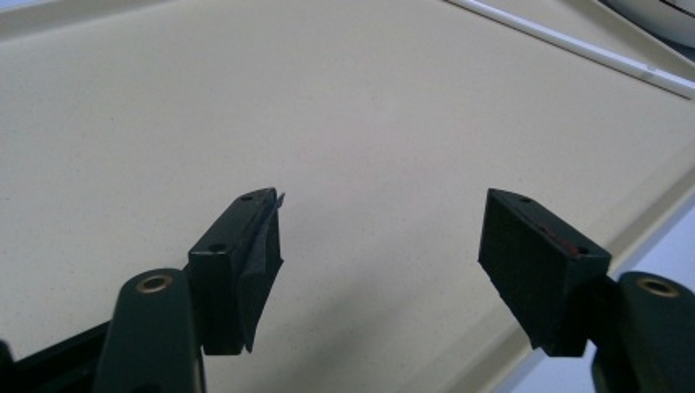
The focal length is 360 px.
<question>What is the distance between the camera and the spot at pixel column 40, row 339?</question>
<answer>approximately 144 mm</answer>
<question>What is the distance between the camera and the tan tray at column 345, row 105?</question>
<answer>approximately 242 mm</answer>
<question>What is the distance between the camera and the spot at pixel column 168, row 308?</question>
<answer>approximately 62 mm</answer>
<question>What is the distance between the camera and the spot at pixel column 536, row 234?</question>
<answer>approximately 75 mm</answer>
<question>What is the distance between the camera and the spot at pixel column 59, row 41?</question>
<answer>approximately 247 mm</answer>
